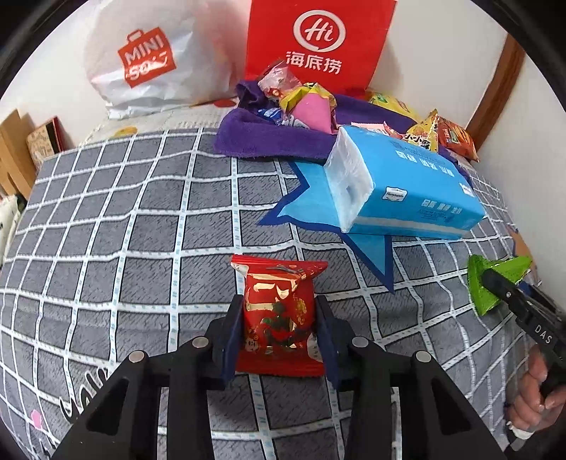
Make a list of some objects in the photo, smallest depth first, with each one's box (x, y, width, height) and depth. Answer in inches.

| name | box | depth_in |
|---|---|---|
| blue tissue pack | [324, 126, 161, 113] | 4.9 |
| purple towel | [214, 80, 201, 80] | 7.1 |
| yellow snack bag | [403, 109, 36, 44] | 8.7 |
| yellow snack bag | [368, 93, 54, 29] | 13.3 |

